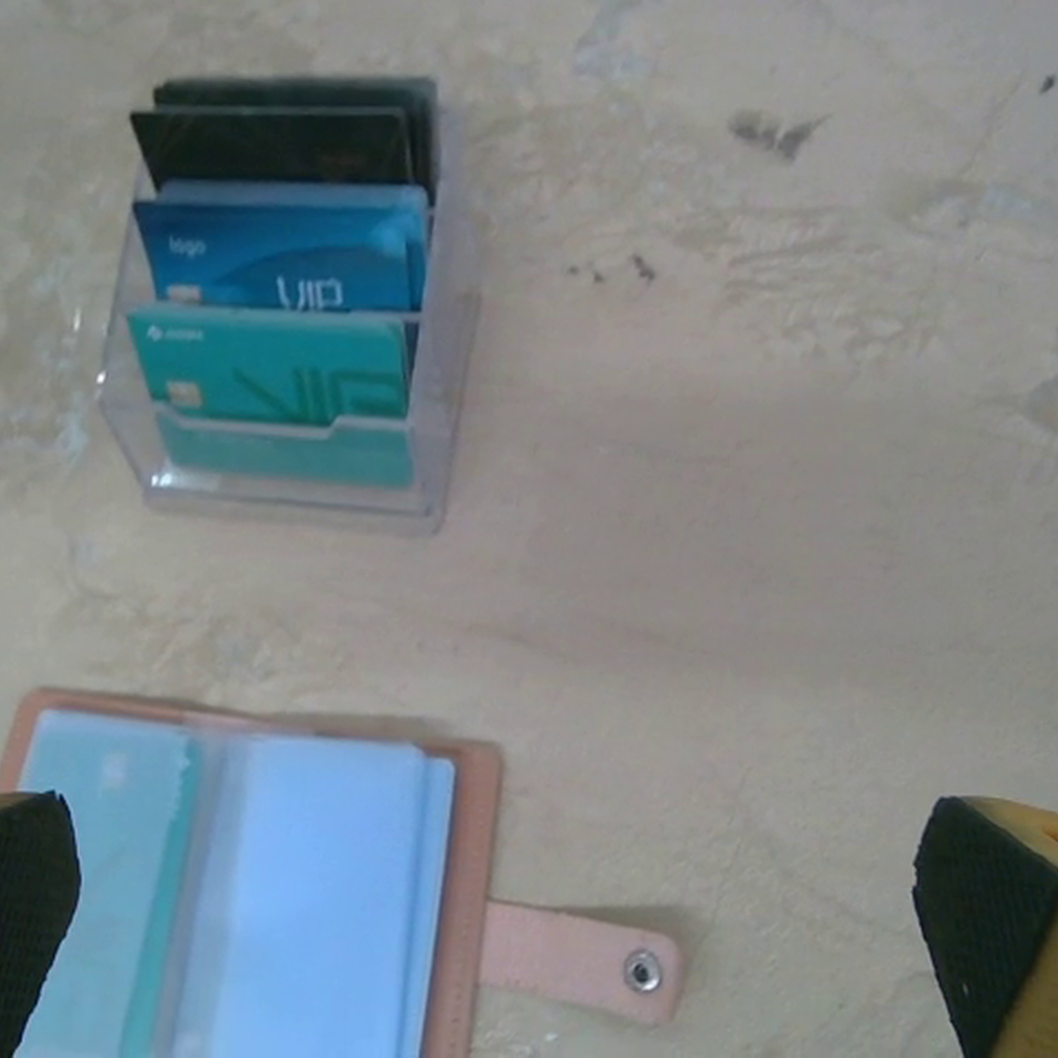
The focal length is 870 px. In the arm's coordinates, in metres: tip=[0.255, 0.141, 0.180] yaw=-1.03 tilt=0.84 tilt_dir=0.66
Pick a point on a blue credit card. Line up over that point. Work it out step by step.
Blue credit card: at (292, 261)
Going straight down, the gripper lands at: (570, 851)
Gap right in the image ≈ -0.077 m
Gap up in the image ≈ 0.169 m
Image right, in the arm's axes = (cos(yaw), sin(yaw)) = (cos(-1.03), sin(-1.03)) = (0.515, -0.857)
Image up, in the arm's axes = (-sin(yaw), cos(yaw)) = (0.857, 0.515)
Move = gap right · image right + gap up · image up = -0.077 · (0.515, -0.857) + 0.169 · (0.857, 0.515) = (0.105, 0.153) m
Target = tip + move = (0.255, 0.141) + (0.105, 0.153) = (0.360, 0.294) m
Distance to move = √(0.105² + 0.153²) = 0.186 m
Lined up before the move (within 0.02 m)? 0.186 ≥ 0.02, so no
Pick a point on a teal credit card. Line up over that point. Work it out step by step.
Teal credit card: at (276, 375)
Going straight down, the gripper lands at: (570, 851)
Gap right in the image ≈ -0.084 m
Gap up in the image ≈ 0.138 m
Image right, in the arm's axes = (cos(yaw), sin(yaw)) = (cos(-1.03), sin(-1.03)) = (0.515, -0.857)
Image up, in the arm's axes = (-sin(yaw), cos(yaw)) = (0.857, 0.515)
Move = gap right · image right + gap up · image up = -0.084 · (0.515, -0.857) + 0.138 · (0.857, 0.515) = (0.075, 0.143) m
Target = tip + move = (0.255, 0.141) + (0.075, 0.143) = (0.330, 0.284) m
Distance to move = √(0.075² + 0.143²) = 0.161 m
Lined up before the move (within 0.02 m)? 0.161 ≥ 0.02, so no
